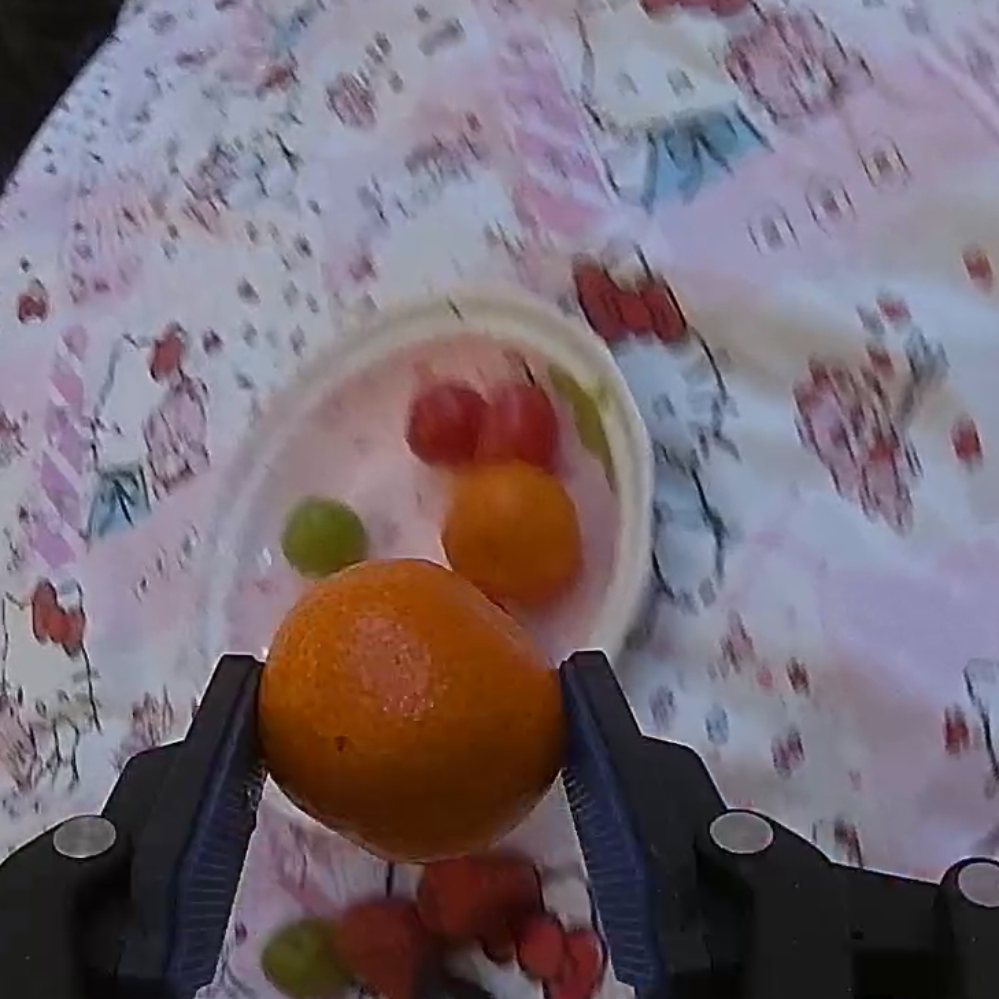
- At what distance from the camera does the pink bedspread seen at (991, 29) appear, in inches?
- 8.1 in
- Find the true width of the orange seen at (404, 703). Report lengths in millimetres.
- 41 mm
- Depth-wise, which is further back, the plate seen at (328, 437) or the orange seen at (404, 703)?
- the plate
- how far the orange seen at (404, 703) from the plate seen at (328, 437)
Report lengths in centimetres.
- 26.2 cm
